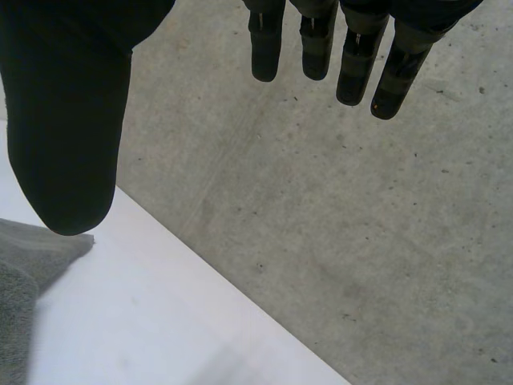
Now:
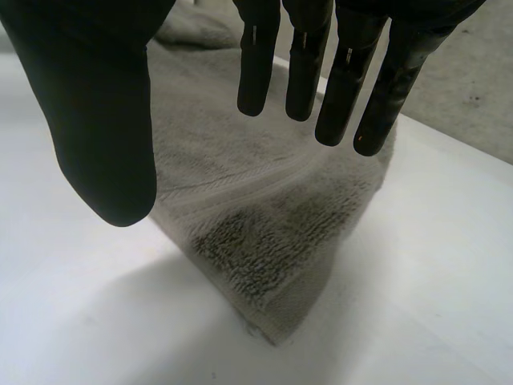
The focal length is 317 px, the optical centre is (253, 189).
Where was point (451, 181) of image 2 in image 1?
[212, 354]
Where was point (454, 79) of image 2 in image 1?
[246, 247]
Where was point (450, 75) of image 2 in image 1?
[244, 243]
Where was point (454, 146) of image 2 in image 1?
[237, 307]
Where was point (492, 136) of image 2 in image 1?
[269, 298]
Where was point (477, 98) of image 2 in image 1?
[261, 265]
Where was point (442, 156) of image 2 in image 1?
[219, 321]
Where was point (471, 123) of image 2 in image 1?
[257, 284]
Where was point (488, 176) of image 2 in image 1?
[251, 343]
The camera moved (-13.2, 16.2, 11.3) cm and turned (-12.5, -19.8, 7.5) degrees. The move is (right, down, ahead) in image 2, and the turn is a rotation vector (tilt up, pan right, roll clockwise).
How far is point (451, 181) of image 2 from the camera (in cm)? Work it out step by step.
Same point in image 1: (212, 354)
Lens distortion: small
Without the rotation = (212, 354) rotated by (12.5, 19.8, -7.5) degrees = (338, 273)
Disparity in x = 338 - 451 = -113 px
Pixels from centre = 338 - 253 = 85 px
Depth = (focal length × move right - pixels from centre × move ahead) / disparity = (317 × (-13.2) - 85 × 11.3) / (-113) = (-4184.4 - 960.5) / (-113) = -5144.9 / (-113) = 45.5 cm
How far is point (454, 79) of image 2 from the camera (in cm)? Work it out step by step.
Same point in image 1: (246, 247)
Lens distortion: small
Without the rotation = (246, 247) rotated by (12.5, 19.8, -7.5) degrees = (362, 171)
Disparity in x = 362 - 454 = -92 px
Pixels from centre = 362 - 253 = 109 px
Depth = (focal length × move right - pixels from centre × move ahead) / disparity = (317 × (-13.2) - 109 × 11.3) / (-92) = (-4184.4 - 1231.7) / (-92) = -5416.1 / (-92) = 58.9 cm
